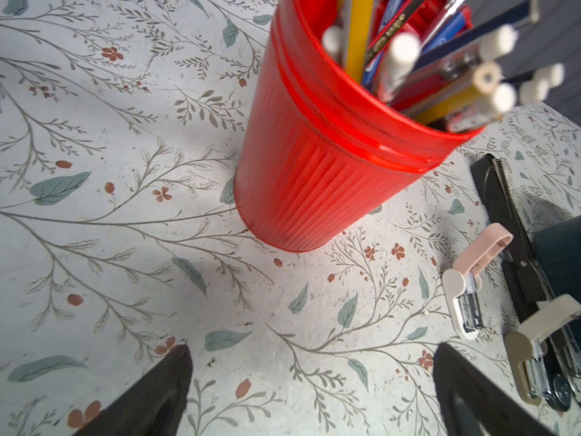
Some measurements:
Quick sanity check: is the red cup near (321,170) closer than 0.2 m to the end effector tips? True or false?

true

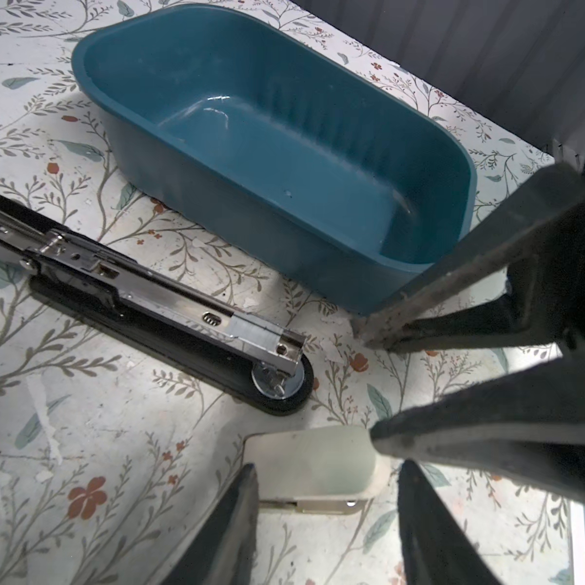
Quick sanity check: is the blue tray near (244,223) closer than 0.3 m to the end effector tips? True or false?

true

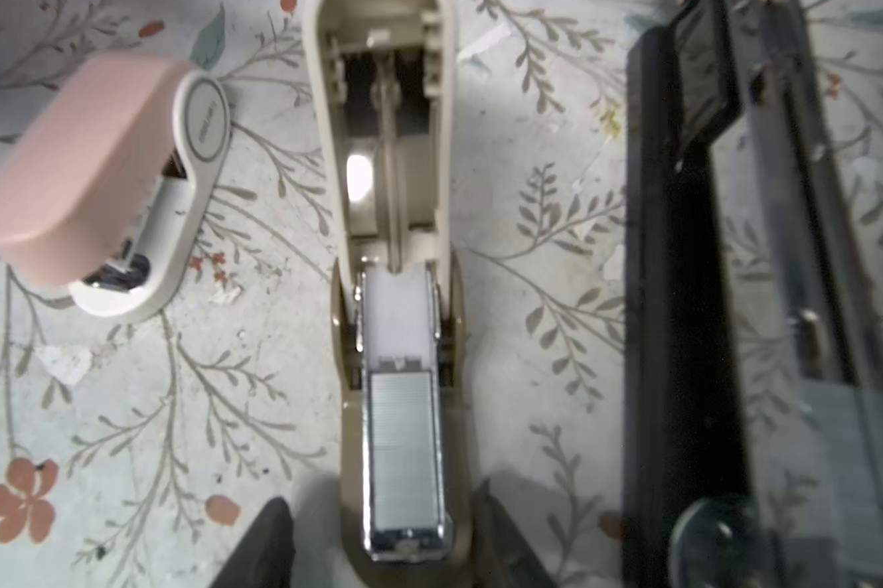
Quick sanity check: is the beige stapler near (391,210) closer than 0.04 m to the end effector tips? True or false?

false

